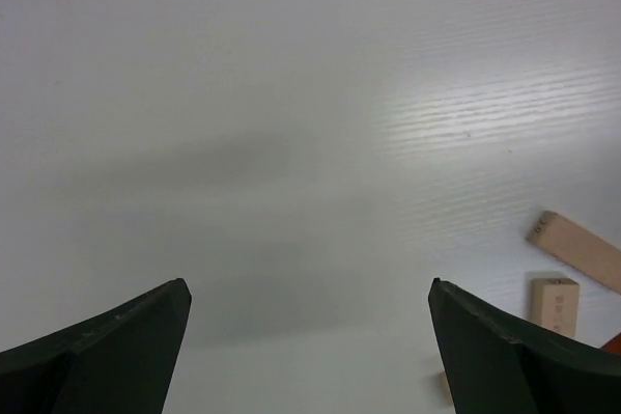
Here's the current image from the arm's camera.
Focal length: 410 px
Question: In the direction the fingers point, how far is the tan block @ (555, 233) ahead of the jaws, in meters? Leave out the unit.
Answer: 0.089

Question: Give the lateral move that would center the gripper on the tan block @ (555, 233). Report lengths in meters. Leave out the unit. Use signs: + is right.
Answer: 0.159

